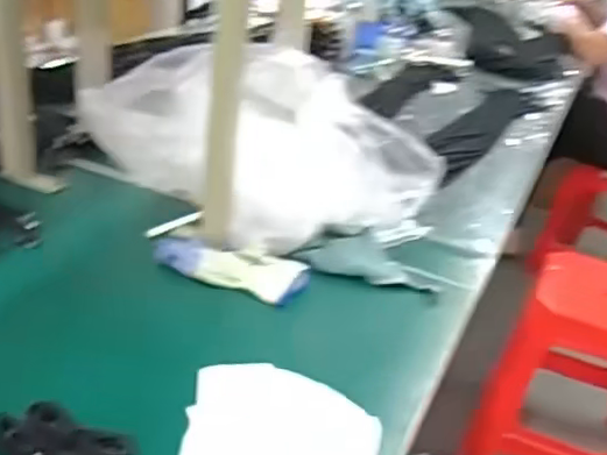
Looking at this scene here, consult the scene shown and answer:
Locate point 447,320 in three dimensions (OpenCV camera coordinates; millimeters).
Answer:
(180, 117, 893)

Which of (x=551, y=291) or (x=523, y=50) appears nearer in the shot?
(x=551, y=291)

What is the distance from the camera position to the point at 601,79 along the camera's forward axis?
7.310ft

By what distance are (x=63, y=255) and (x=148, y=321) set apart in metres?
0.138

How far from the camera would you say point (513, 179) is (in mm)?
1213

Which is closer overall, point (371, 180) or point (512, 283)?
point (371, 180)

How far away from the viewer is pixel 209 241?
916mm

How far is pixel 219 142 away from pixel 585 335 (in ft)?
3.208

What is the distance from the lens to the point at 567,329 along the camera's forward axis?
1.505 metres

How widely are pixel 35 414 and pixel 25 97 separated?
527 mm

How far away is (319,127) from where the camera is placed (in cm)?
92.6

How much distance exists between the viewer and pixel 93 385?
2.647 ft

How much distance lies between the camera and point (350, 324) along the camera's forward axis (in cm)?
92.2

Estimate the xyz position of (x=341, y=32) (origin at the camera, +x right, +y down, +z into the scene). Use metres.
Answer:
(0.100, -0.521, 1.956)

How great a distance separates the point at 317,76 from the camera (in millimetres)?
971

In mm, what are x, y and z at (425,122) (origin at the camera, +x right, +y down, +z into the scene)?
(247, -212, 1479)

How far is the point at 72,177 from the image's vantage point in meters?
1.055

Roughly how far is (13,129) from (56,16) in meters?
0.196

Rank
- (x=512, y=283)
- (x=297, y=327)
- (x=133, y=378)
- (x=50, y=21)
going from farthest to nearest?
(x=512, y=283)
(x=50, y=21)
(x=297, y=327)
(x=133, y=378)

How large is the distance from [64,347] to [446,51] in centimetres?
144.1

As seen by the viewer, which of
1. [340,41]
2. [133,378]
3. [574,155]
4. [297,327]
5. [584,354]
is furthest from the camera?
[574,155]

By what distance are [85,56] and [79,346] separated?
506 mm

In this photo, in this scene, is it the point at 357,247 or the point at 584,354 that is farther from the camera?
the point at 584,354
